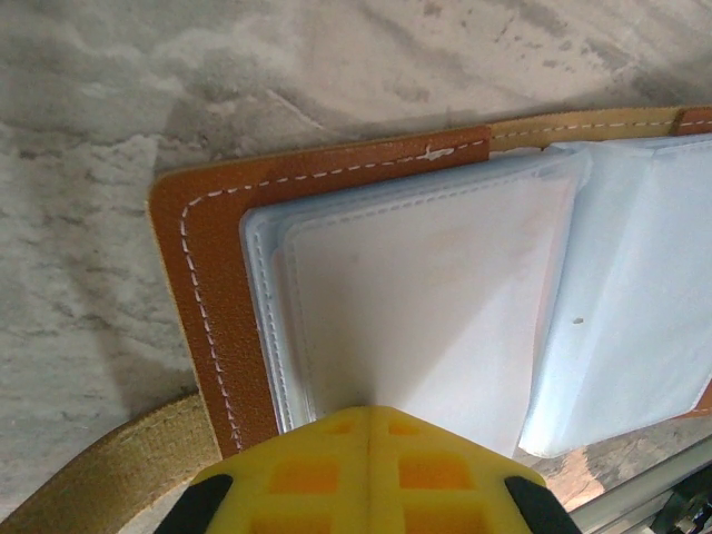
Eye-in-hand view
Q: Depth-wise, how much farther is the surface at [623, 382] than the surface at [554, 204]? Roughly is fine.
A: approximately 4 centimeters
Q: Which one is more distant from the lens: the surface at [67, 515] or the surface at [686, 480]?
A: the surface at [686, 480]
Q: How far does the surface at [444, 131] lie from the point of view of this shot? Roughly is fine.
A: approximately 7 centimeters
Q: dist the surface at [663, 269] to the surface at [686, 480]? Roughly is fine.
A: approximately 28 centimeters
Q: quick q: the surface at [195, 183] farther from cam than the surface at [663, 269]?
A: no
